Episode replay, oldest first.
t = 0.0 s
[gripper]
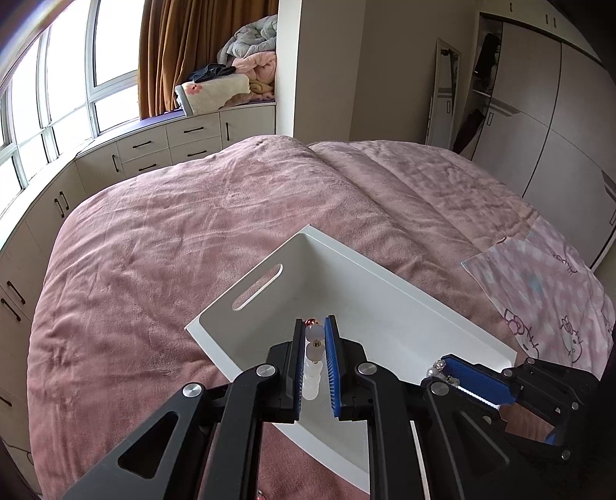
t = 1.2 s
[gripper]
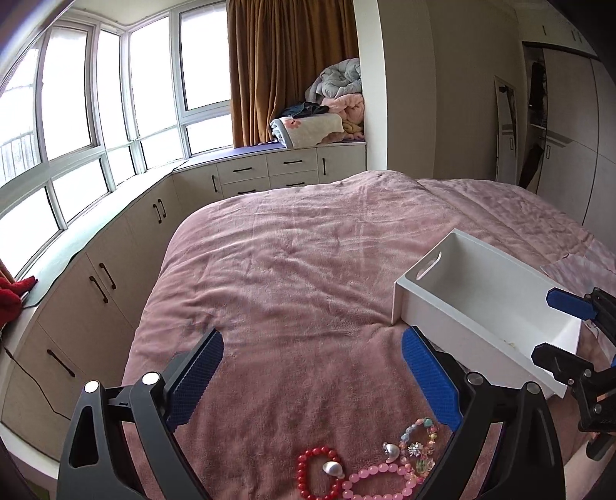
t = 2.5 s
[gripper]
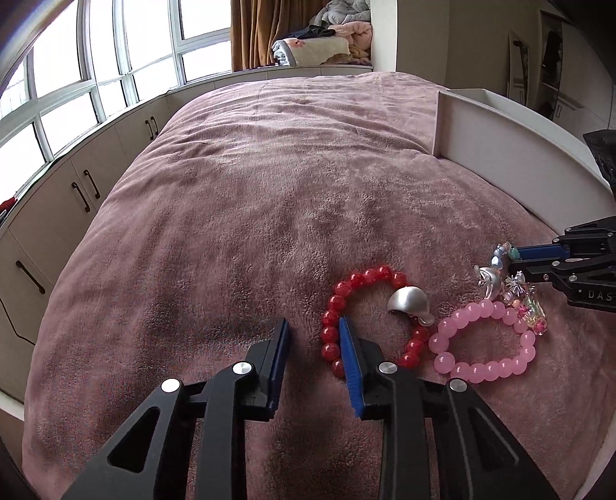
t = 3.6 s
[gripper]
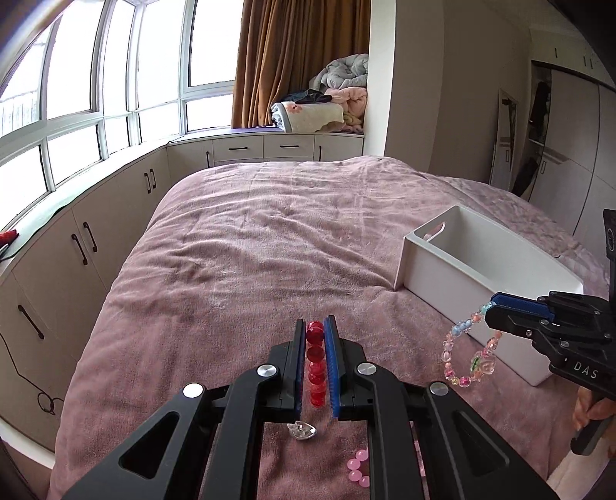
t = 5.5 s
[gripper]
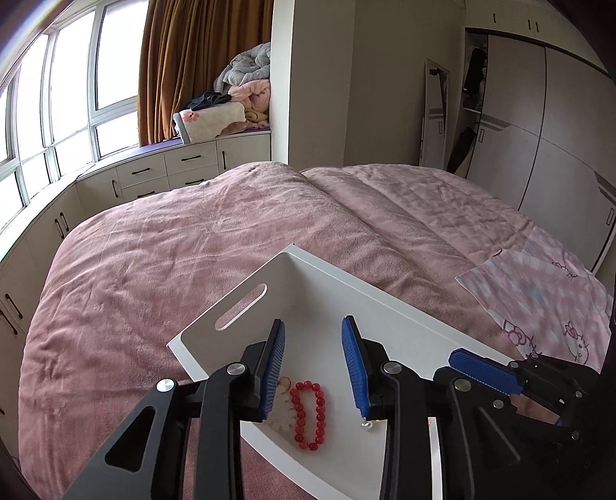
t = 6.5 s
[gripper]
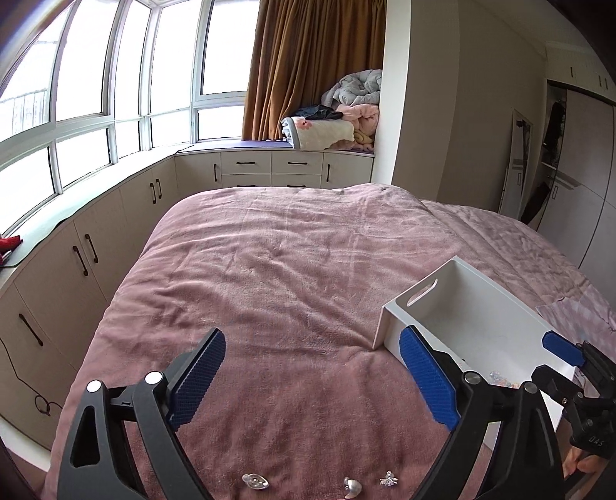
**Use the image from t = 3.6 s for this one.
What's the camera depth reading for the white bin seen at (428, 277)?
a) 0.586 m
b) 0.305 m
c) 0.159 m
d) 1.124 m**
b

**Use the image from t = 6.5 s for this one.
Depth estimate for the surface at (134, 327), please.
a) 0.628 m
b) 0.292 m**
b

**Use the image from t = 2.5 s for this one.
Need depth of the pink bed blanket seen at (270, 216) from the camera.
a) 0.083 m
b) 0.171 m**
b

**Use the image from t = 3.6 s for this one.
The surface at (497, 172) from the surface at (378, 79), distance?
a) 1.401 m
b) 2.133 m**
a

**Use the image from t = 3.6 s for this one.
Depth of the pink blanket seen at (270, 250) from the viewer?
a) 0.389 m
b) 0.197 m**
a

